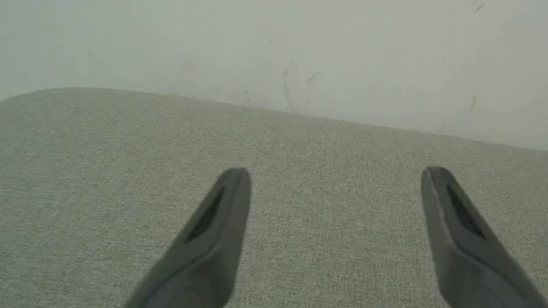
**Question:** Identify whichever of the surface at (96, 2) and the surface at (521, 299) lies farther from the camera.
**Answer:** the surface at (96, 2)

**Question:** what is distance between the surface at (96, 2) and the surface at (521, 299)
A rough figure will do. Spell it out.
**Answer:** sixty-six centimetres

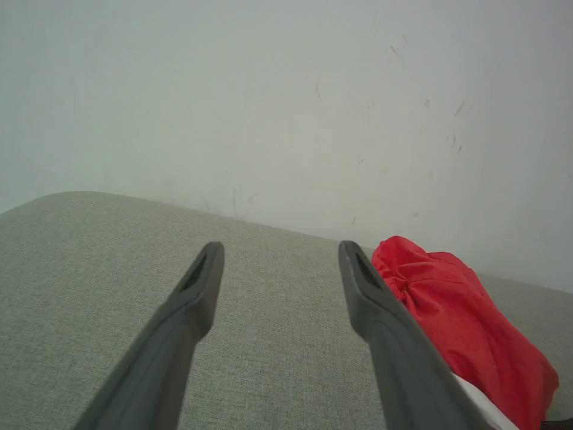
**Question:** Identify whichever of the surface at (33, 361) and the surface at (104, 104) lies farther from the camera.
**Answer:** the surface at (104, 104)

**Question:** what is distance between the surface at (384, 196) and the surface at (33, 361)
A rough figure will do. Spell it out.
**Answer:** fifty-eight centimetres

